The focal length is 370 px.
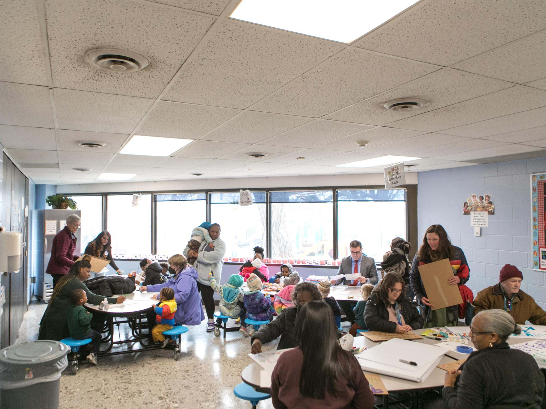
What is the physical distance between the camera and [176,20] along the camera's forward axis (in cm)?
139

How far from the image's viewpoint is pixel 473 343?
2259 mm

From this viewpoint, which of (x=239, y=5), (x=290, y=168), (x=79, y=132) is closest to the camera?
(x=239, y=5)

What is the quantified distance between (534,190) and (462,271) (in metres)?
2.29

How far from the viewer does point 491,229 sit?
211 inches

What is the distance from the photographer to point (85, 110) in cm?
258

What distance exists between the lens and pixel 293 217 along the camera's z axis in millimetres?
7555

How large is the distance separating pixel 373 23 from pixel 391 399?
10.3ft

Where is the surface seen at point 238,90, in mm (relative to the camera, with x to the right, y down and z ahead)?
(-199, -669, 2193)

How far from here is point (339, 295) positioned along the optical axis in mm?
4695

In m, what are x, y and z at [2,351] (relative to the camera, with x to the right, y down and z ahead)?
(-1.95, 1.06, 2.70)

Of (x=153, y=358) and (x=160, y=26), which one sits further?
(x=153, y=358)

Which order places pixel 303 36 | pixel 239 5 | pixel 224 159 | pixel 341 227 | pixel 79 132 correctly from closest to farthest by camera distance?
pixel 239 5 < pixel 303 36 < pixel 79 132 < pixel 224 159 < pixel 341 227

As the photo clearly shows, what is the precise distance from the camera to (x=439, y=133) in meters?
3.45

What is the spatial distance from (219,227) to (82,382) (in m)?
2.70

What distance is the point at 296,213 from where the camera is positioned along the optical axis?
7531mm

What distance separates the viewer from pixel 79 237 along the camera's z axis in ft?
25.2

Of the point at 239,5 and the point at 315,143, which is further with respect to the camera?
the point at 315,143

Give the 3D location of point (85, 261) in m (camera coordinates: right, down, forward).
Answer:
(-2.08, 0.63, 4.15)

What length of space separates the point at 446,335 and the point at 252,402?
1546mm

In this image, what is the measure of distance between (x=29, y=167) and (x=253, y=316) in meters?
3.94

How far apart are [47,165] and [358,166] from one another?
4608 mm
